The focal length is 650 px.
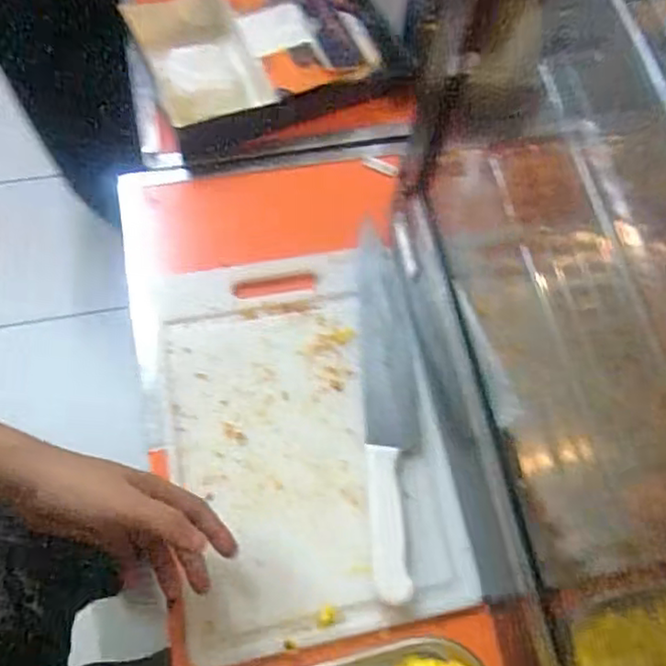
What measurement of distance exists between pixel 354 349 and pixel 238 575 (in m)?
0.225

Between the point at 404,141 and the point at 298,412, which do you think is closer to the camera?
the point at 298,412

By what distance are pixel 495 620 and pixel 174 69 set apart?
633mm

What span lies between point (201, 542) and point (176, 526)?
22 millimetres

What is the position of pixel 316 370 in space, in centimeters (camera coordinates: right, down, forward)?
(-1.5, 3.5, 61.6)

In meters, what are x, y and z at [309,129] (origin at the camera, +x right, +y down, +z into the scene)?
(-0.027, -0.232, 0.738)

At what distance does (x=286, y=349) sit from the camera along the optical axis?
2.049ft

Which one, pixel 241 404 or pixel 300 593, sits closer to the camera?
pixel 300 593

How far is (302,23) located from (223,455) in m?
0.455

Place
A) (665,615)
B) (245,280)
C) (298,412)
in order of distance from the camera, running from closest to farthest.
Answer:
1. (665,615)
2. (298,412)
3. (245,280)

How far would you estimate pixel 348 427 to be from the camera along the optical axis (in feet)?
1.945

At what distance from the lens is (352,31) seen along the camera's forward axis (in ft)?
2.371

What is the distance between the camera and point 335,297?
2.117 feet

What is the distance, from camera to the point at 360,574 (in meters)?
0.553

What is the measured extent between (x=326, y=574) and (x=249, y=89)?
0.500 meters

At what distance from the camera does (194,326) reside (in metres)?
0.631

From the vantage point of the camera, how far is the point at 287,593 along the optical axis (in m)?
0.545

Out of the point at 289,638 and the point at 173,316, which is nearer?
the point at 289,638

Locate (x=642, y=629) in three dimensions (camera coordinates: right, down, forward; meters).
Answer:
(0.239, 0.230, 0.501)

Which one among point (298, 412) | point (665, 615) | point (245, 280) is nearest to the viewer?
point (665, 615)

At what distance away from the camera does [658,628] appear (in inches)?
19.59

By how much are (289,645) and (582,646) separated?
234 millimetres

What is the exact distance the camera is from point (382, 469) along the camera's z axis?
58.1 centimetres
